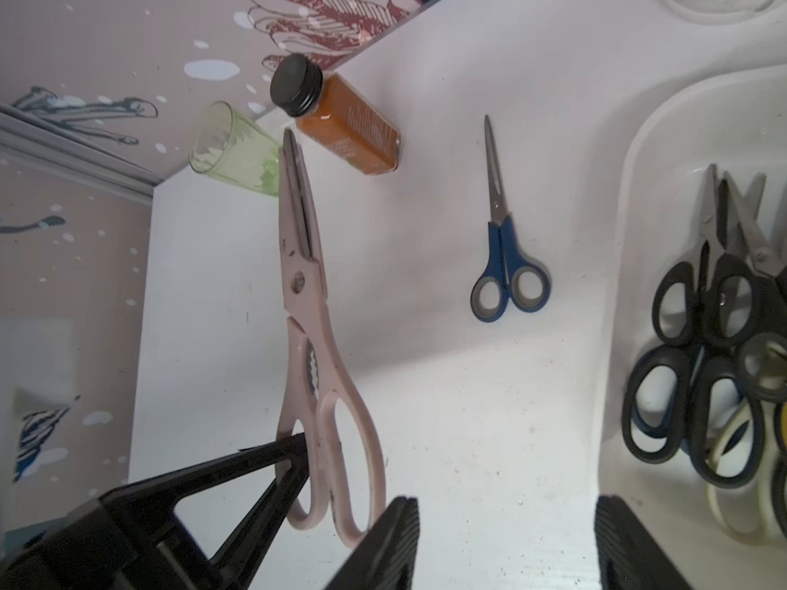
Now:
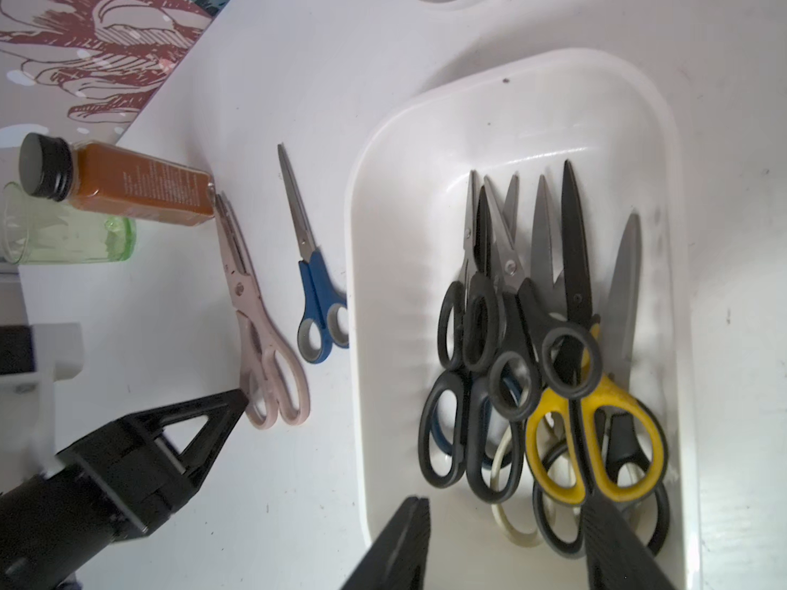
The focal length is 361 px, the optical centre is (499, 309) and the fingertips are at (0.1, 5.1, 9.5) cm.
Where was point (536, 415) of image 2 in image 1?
out of view
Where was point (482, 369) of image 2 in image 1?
[730, 345]
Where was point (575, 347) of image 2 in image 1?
out of view
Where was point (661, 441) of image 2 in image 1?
out of view
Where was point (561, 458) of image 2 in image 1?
out of view
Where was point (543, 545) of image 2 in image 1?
[777, 545]
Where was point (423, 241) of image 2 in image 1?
[643, 222]
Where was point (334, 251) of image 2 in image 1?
[528, 219]
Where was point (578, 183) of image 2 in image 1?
out of view
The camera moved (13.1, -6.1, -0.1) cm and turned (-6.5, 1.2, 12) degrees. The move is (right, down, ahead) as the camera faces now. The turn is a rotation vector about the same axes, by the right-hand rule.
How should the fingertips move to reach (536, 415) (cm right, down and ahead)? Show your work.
Match in image 1: out of view, so can't triangulate
Depth ≈ 19.1 cm
Right of the camera ≈ 1.9 cm
Down from the camera ≈ 5.2 cm
From the fingertips = (right, down, depth) - fingertips = (1.9, 5.2, 19.1) - (0.1, 5.1, 9.5) = (1.8, 0.1, 9.6) cm
Between the fingers? no
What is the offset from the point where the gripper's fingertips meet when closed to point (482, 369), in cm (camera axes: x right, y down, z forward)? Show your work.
Match in image 1: (730, 345)
Lens distortion: small
Without the rotation = (730, 345) rotated by (6.5, -1.2, -12) degrees = (718, 257)
Disparity in x = 718 - 482 = 236 px
Pixels from centre = 718 - 499 = 219 px
Depth = (focal length · move right - pixels from centre · move ahead) / disparity = (361 · 13.1 - 219 · (-0.1)) / 236 = (4729.1 - (-21.9)) / 236 = 4751 / 236 = 20.1 cm
Right of the camera ≈ -1.0 cm
Down from the camera ≈ 3.1 cm
From the fingertips = (right, down, depth) - fingertips = (-1.0, 3.1, 20.1) - (0.1, 5.1, 9.5) = (-1.1, -2.0, 10.6) cm
Between the fingers? no
